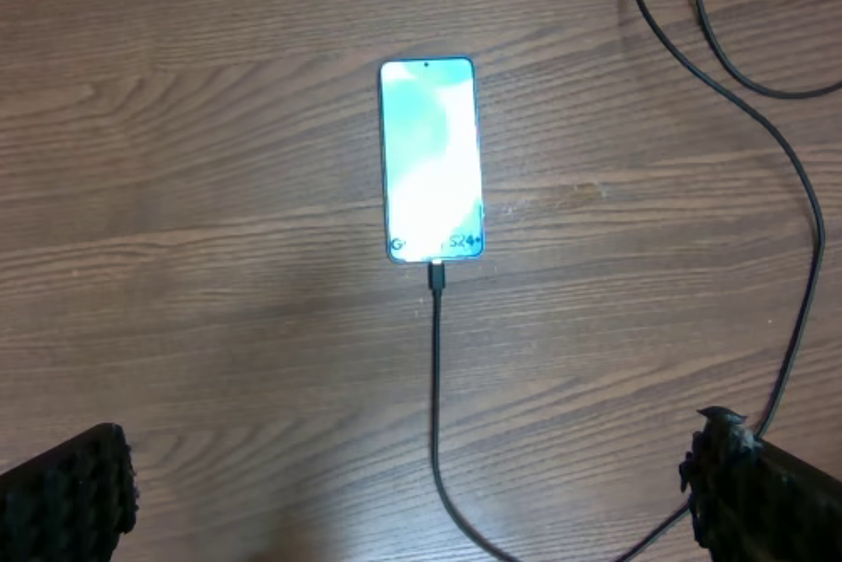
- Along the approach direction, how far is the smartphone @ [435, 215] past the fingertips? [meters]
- 0.328m
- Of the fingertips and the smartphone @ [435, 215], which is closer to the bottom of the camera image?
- the fingertips
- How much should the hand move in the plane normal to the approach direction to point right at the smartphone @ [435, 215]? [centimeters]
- right 3.2cm, down 8.3cm
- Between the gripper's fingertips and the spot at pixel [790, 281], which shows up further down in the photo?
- the gripper's fingertips
